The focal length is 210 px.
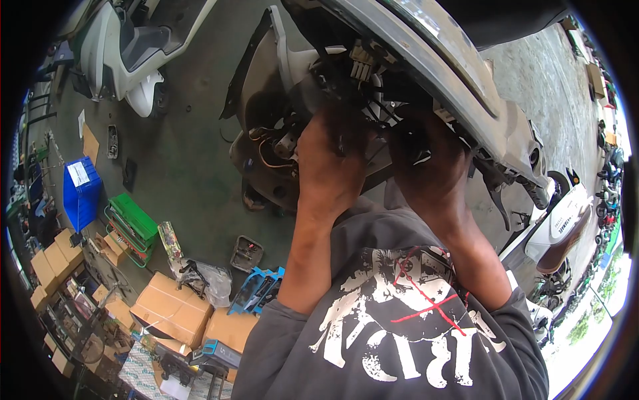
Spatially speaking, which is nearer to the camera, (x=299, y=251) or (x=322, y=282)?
(x=299, y=251)

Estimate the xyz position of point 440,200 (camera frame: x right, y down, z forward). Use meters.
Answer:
(0.115, -0.006, 0.177)

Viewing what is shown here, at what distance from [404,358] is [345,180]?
20.2cm

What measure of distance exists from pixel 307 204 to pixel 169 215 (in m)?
1.557

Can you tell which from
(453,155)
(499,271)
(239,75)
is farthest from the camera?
(239,75)

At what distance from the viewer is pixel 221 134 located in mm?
1086

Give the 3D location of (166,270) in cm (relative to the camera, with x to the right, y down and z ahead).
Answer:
(-133.4, 54.7, 133.1)

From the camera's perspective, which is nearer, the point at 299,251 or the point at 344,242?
the point at 299,251

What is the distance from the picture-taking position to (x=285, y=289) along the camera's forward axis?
0.302m

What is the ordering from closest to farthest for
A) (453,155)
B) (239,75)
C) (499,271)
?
(453,155) < (499,271) < (239,75)

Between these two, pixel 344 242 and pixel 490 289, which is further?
pixel 344 242

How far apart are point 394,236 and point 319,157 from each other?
25.7cm

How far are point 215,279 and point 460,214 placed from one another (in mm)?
1480

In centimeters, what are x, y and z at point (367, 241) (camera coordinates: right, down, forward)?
(8.8, 6.9, 39.7)

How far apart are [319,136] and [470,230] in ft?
0.661

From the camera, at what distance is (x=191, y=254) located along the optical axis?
1.345m

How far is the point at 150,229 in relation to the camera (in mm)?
1165

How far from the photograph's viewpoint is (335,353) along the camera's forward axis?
18.7 centimetres

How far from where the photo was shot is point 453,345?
6.08 inches

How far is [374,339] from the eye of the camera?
192 mm

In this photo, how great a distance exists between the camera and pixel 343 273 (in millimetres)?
350

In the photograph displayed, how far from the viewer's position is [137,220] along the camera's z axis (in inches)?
44.84

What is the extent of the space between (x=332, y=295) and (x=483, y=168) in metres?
0.280
